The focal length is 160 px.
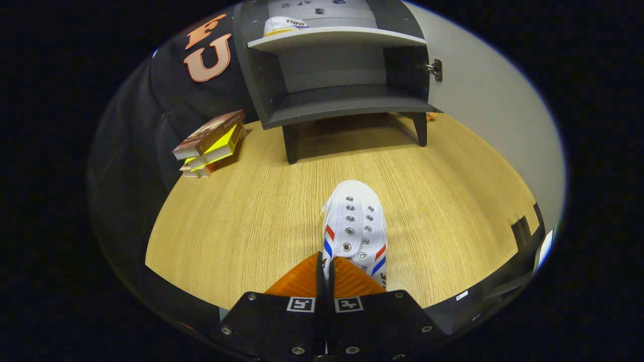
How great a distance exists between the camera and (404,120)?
451 millimetres

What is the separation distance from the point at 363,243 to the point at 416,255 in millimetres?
110

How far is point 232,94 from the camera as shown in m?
0.556

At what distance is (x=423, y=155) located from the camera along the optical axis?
12.68 inches

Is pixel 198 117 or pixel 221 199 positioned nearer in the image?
pixel 221 199

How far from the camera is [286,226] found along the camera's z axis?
257 millimetres

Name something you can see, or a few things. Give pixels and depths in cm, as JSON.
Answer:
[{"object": "shoe cabinet", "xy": [334, 65], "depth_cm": 38.0}, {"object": "bench", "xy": [241, 221], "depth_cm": 27.2}]

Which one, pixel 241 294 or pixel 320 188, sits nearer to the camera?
pixel 241 294

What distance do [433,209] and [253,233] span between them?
308 millimetres

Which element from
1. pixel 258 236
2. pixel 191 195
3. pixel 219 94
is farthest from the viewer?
pixel 219 94

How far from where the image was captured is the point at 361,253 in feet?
0.459

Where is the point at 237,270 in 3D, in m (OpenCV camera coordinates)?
(-0.143, 0.152, 0.204)

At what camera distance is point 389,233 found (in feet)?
0.722

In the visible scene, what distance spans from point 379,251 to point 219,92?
895mm

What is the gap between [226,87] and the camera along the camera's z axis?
514mm

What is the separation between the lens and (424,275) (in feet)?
0.537

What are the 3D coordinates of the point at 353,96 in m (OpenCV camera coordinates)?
(0.064, -0.244, 0.325)

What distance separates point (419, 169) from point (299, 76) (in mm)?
464
